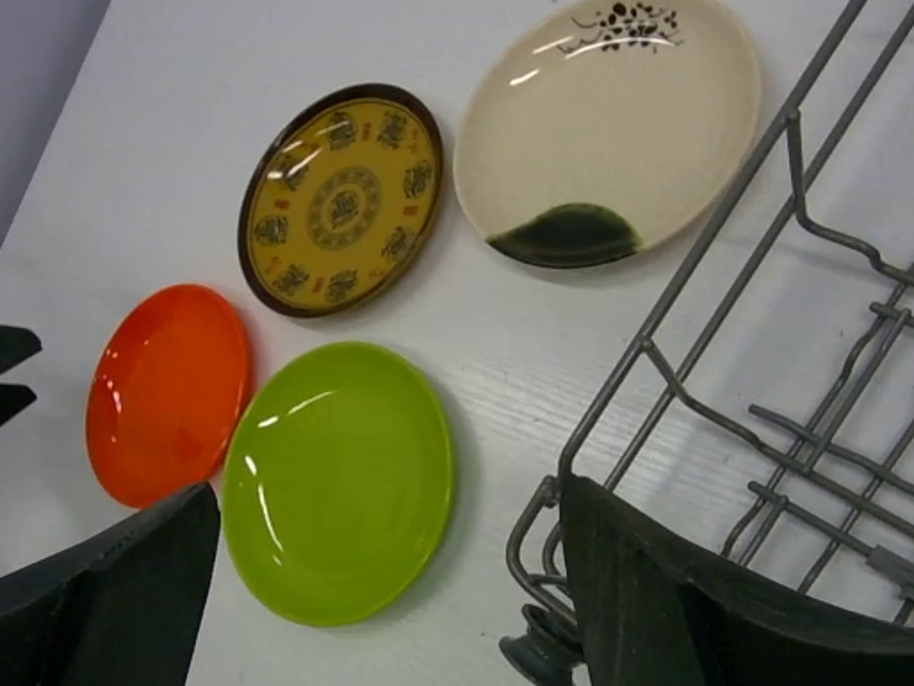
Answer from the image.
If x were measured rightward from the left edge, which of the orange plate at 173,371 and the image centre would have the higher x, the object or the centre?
the centre
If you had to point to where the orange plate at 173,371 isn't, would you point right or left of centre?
right
